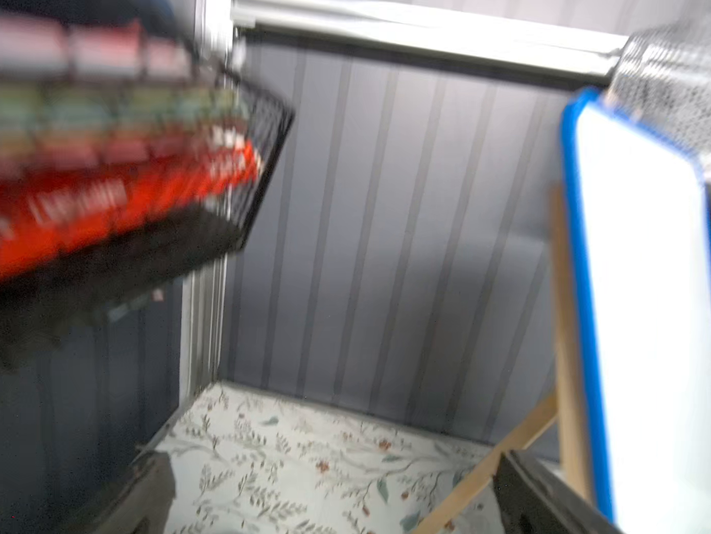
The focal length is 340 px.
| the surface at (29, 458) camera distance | 26 centimeters |
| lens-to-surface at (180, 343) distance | 46 centimeters |
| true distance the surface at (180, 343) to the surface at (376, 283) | 28 centimeters |
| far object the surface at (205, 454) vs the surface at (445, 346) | the surface at (445, 346) |
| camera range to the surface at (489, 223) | 44 centimeters |
